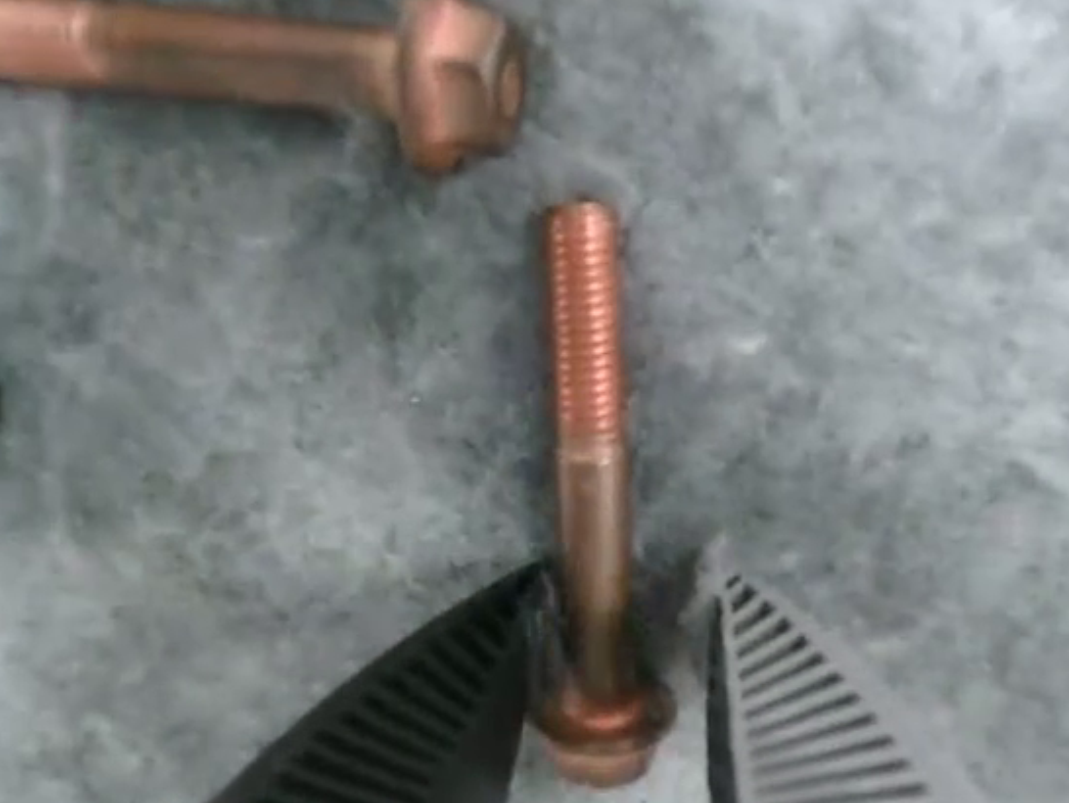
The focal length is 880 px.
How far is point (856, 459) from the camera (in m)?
0.111
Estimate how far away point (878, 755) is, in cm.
8.3
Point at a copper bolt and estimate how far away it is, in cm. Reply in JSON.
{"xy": [443, 75], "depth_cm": 9.0}
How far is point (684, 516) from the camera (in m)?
0.117
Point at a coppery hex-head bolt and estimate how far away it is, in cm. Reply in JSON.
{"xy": [605, 721], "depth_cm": 11.1}
